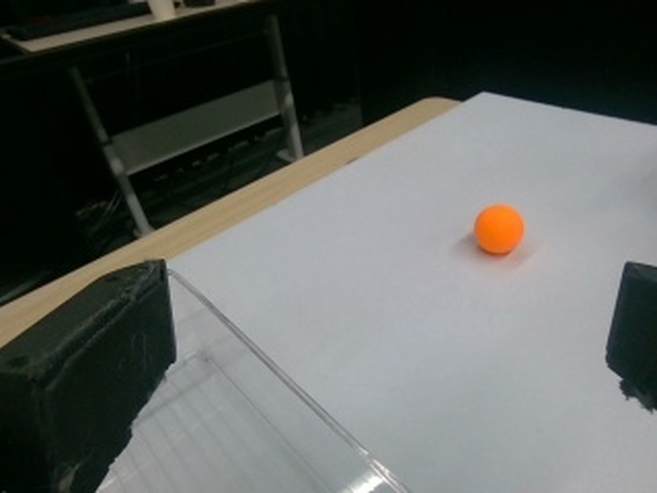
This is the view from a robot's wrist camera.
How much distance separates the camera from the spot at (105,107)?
169.2 centimetres
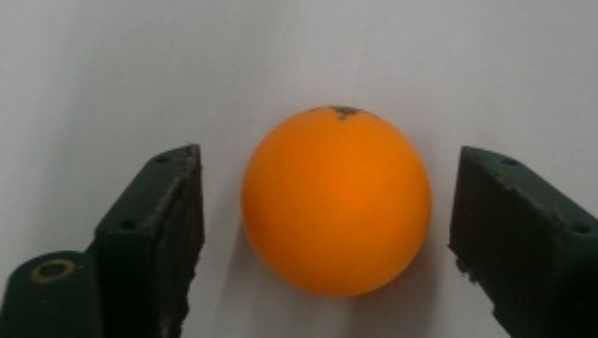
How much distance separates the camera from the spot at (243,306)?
12.8 centimetres
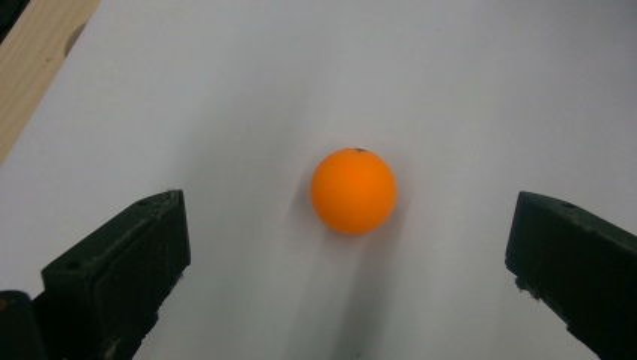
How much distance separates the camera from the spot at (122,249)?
6.3 centimetres
